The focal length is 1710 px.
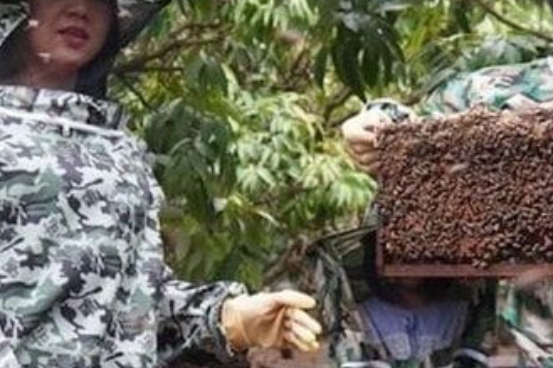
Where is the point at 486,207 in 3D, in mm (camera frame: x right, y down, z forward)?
(397, 45, 3232)

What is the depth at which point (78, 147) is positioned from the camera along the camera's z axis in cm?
319

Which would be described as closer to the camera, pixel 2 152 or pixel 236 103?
pixel 2 152

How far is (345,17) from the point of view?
5405mm

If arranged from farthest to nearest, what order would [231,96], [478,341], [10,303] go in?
[231,96], [478,341], [10,303]

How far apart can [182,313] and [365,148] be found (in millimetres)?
493

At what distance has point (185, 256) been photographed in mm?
6325

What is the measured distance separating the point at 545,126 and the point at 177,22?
348 centimetres

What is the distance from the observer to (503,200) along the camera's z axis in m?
3.22

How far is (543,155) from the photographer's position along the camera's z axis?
3.14 metres

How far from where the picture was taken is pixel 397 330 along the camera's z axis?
12.7ft

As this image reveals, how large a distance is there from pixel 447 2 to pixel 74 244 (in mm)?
3471

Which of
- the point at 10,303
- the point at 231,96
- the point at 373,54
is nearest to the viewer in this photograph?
the point at 10,303

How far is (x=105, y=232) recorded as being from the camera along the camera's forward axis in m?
3.15

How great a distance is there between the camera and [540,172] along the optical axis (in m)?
3.15

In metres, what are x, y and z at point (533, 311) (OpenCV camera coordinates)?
(0.51, 0.25, 3.38)

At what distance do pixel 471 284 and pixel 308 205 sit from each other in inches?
155

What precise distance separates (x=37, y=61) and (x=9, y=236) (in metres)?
0.40

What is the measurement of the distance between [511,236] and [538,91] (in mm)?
441

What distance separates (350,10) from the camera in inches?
214

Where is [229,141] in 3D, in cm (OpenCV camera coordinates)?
(-15, -13, 545)

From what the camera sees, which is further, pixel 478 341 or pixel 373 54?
pixel 373 54

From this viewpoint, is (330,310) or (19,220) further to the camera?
(330,310)
